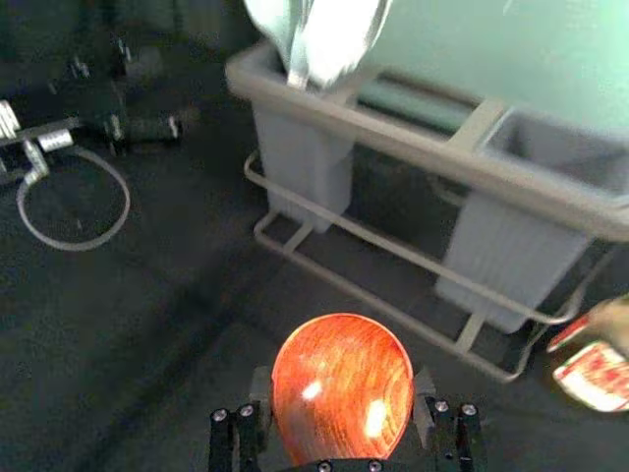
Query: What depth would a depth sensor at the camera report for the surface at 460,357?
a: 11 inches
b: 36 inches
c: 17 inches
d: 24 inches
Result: a
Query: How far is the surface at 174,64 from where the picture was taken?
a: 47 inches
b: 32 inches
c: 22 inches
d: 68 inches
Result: c
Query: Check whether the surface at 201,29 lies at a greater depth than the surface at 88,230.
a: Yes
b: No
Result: a
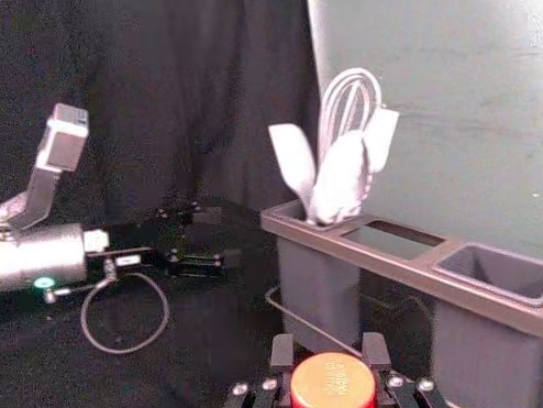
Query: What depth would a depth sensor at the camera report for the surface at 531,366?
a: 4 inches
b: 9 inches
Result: b
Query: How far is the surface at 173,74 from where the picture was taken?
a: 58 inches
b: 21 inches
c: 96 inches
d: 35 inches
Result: d
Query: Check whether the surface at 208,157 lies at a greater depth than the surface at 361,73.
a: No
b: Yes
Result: b
